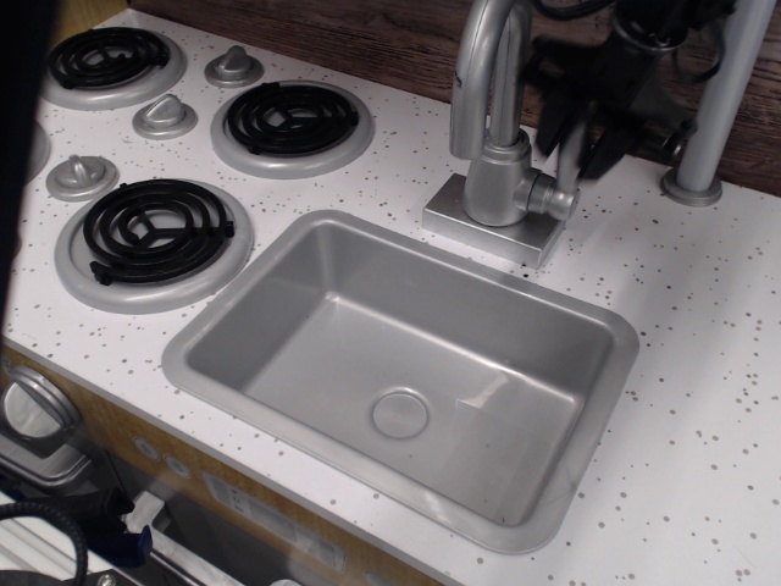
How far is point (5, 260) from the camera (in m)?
0.142
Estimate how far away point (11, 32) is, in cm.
12.1
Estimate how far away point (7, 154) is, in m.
0.132
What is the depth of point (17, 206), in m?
0.138
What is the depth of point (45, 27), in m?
0.125
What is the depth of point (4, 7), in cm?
11.8
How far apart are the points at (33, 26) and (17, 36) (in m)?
0.003
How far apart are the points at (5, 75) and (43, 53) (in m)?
0.007
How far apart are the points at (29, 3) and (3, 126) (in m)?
0.022
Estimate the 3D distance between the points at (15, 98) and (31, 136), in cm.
0.8
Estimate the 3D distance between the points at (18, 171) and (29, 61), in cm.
2.0
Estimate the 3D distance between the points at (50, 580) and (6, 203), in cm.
17.4
